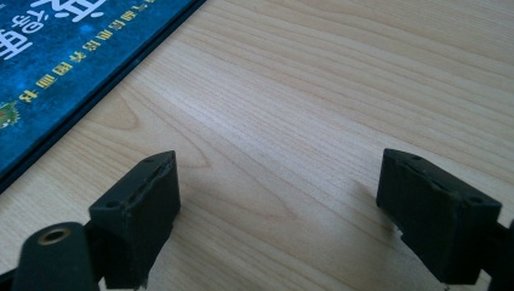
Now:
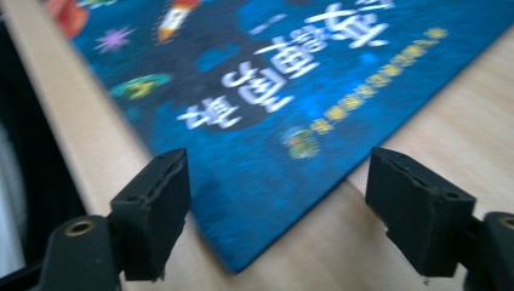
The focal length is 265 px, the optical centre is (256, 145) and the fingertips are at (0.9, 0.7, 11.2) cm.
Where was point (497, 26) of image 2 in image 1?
out of view
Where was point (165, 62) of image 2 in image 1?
out of view
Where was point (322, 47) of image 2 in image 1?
[43, 26]
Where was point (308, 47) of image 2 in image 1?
[29, 28]
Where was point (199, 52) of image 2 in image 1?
out of view
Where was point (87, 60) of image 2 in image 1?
out of view
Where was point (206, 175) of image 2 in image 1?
out of view
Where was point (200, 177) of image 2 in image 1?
out of view
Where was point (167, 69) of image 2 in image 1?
out of view
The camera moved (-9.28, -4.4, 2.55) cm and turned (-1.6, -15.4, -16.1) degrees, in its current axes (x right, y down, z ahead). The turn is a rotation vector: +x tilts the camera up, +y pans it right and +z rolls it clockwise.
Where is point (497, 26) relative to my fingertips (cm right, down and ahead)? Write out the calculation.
In image 1: out of view, so can't triangulate
Depth: about 14.5 cm
Right of the camera = (x - centre x) * depth / focal length = (497 - 256) * 14.5 / 265 = 13.2 cm
Down from the camera = (y - centre y) * depth / focal length = (26 - 145) * 14.5 / 265 = -6.5 cm
From the fingertips = (right, down, depth) - fingertips = (13.2, -6.5, 14.5) - (0.9, 0.7, 11.2) = (12.3, -7.2, 3.3) cm
Between the fingers? no
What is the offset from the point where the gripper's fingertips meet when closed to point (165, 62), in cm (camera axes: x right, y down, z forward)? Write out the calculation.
In image 1: out of view, so can't triangulate
Depth: about 15.7 cm
Right of the camera = (x - centre x) * depth / focal length = (165 - 256) * 15.7 / 265 = -5.4 cm
Down from the camera = (y - centre y) * depth / focal length = (62 - 145) * 15.7 / 265 = -4.9 cm
From the fingertips = (right, down, depth) - fingertips = (-5.4, -4.9, 15.7) - (0.9, 0.7, 11.2) = (-6.3, -5.6, 4.5) cm
Between the fingers? no
